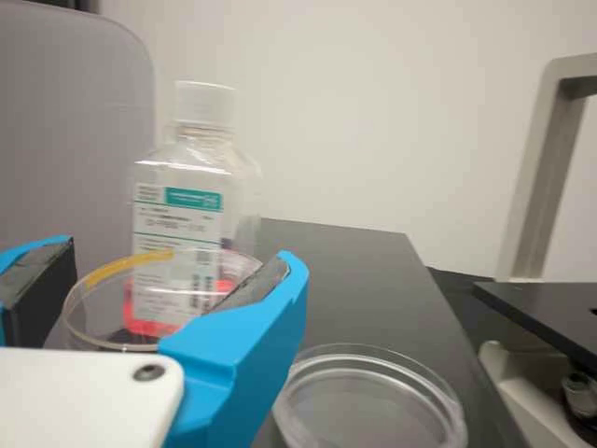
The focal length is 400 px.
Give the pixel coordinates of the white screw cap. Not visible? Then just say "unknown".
[204, 105]
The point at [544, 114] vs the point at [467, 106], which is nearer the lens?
The point at [544, 114].
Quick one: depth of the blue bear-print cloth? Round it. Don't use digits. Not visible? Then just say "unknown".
unknown
